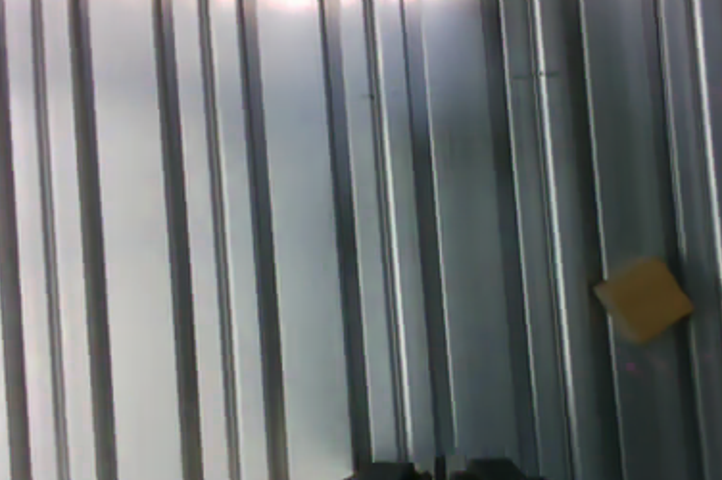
### What width must the gripper clear to close on the tan cube at x=640, y=294? Give it in cm. Tell me briefly.
The tan cube at x=640, y=294 has a width of 3.2 centimetres.

### From this vantage point, how far off is the tan cube at x=640, y=294? Give it in cm. Tell me briefly.
The tan cube at x=640, y=294 lies at roughly 38.9 centimetres from the camera.

